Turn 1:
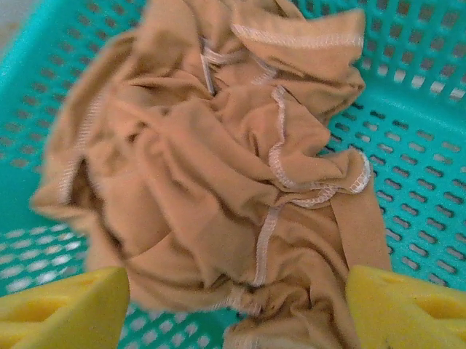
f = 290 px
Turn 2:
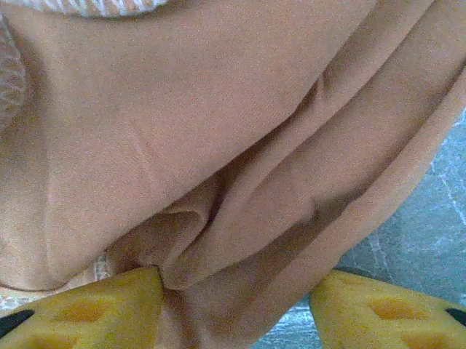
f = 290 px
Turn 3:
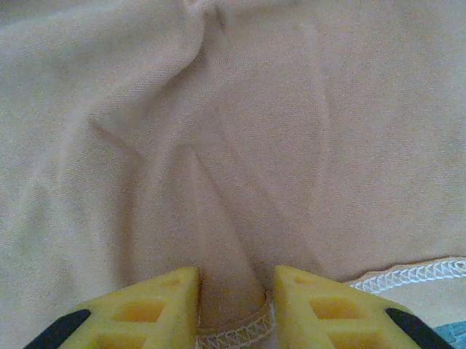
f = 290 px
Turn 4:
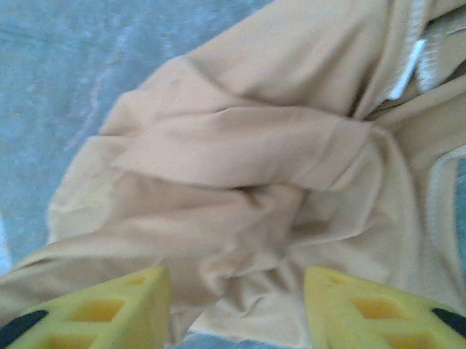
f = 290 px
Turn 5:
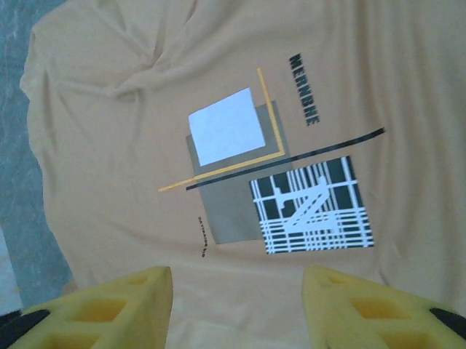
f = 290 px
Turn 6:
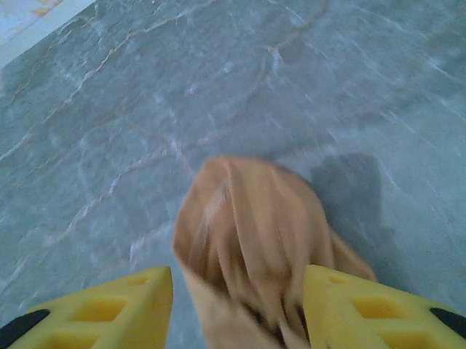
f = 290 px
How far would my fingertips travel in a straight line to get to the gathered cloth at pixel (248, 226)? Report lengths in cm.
3.3 cm

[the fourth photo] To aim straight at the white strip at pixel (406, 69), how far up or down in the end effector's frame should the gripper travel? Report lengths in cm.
5.9 cm up

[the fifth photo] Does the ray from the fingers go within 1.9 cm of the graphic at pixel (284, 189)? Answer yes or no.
No

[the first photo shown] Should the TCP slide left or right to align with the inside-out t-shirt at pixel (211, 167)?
Left

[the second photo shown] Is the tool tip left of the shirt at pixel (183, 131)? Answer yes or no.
No

